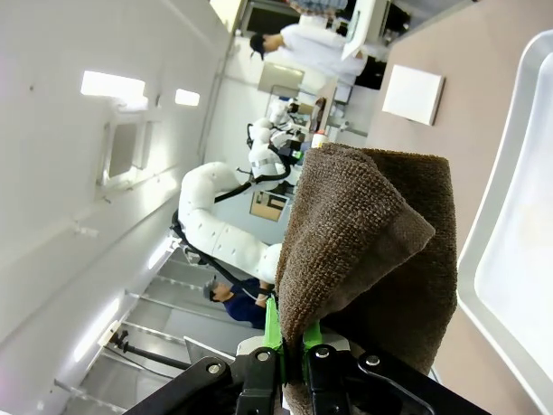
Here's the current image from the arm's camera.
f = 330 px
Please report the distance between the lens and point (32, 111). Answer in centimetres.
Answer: It's about 154 cm away.
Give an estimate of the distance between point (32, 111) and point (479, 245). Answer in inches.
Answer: approx 86 in
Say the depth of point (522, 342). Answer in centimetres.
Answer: Depth: 25 cm.
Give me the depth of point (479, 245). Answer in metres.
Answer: It's 0.36 m away.
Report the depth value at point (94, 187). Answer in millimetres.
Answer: About 2572 mm from the camera.
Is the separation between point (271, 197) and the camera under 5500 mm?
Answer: yes
